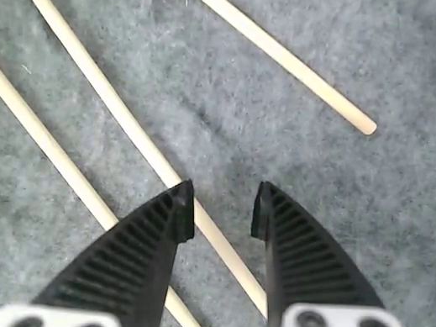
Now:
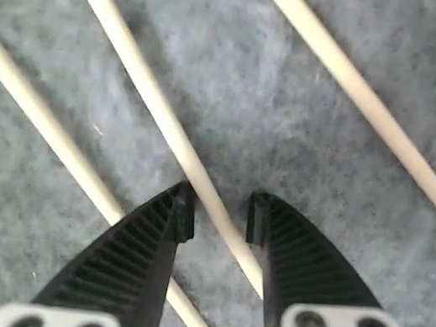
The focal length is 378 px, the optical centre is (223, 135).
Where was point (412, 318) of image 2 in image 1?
[332, 209]
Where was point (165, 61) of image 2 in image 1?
[72, 6]
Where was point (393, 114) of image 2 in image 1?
[251, 19]
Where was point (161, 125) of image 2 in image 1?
[73, 54]
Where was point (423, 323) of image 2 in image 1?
[346, 213]
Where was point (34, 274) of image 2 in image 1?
out of view
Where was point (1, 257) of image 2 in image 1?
out of view
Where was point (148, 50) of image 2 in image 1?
[58, 0]
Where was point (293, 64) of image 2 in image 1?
out of view
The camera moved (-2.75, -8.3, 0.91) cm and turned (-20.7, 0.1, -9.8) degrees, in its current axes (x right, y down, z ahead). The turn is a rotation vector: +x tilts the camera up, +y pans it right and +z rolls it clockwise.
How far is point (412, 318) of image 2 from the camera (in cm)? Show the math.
In image 1: (332, 209)
Lens distortion: small
Corrected for the turn = (332, 209) rotated by (20.7, -0.1, 9.8) degrees = (328, 89)
Shift in y = 89 − 318 = -229 px
Pixels from centre = 89 − 135 = -46 px
Depth = (focal length × move down − pixels from centre × move ahead) / shift = (378 × (-8.3) − (-46) × 0.91) / (-229) = (-3137.4 − (-41.86)) / (-229) = -3095.54 / (-229) = 13.5 cm
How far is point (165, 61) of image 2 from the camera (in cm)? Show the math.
In image 1: (72, 6)
Lens distortion: small
Corrected for the turn = (72, 6) rotated by (20.7, -0.1, 9.8) degrees = (78, -210)
Shift in y = -210 − 61 = -271 px
Pixels from centre = -210 − 135 = -345 px
Depth = (focal length × move down − pixels from centre × move ahead) / shift = (378 × (-8.3) − (-345) × 0.91) / (-271) = (-3137.4 − (-313.95)) / (-271) = -2823.45 / (-271) = 10.4 cm
